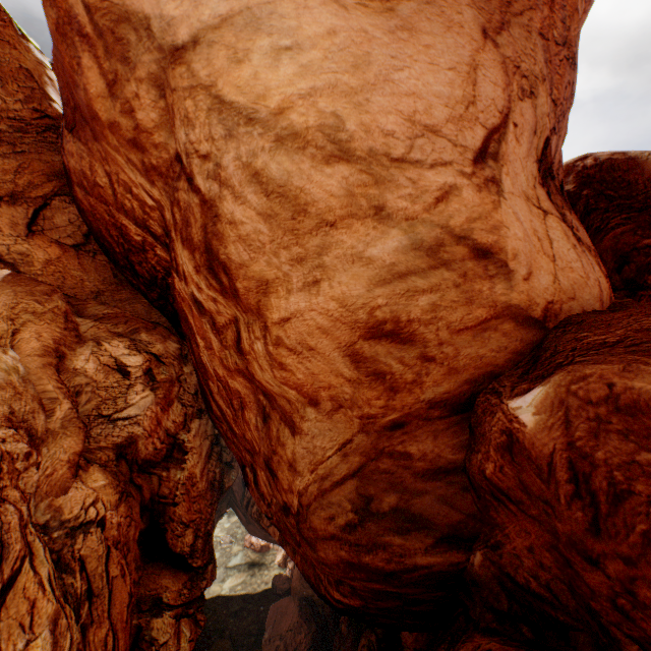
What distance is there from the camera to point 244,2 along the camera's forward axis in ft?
22.4

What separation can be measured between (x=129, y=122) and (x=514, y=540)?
14407 mm

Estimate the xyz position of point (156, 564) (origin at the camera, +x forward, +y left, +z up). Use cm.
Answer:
(1126, 586, -825)

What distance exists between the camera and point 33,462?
7.81m

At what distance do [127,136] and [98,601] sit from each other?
1191 cm

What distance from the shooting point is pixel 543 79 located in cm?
921

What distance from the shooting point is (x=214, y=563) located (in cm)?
1434

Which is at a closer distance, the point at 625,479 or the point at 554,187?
the point at 625,479

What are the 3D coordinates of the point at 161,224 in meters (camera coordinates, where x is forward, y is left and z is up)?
(11.25, 5.68, 3.50)

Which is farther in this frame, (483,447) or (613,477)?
(483,447)

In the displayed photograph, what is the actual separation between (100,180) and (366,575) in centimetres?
1603

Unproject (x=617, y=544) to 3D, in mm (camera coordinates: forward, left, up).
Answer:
(5500, -4941, -3704)

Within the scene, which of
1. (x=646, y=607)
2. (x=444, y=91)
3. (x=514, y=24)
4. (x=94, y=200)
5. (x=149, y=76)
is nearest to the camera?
(x=646, y=607)

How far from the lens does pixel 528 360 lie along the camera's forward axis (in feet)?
25.3

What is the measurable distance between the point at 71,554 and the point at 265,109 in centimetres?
1093

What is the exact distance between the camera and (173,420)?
1241 cm

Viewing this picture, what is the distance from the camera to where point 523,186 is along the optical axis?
8.79m

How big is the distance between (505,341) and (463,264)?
2040mm

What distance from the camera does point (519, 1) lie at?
29.7 ft

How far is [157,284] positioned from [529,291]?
13.9m

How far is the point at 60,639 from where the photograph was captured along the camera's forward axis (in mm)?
6352

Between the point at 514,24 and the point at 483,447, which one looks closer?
the point at 483,447

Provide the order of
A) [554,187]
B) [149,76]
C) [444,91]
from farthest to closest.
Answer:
[554,187], [149,76], [444,91]
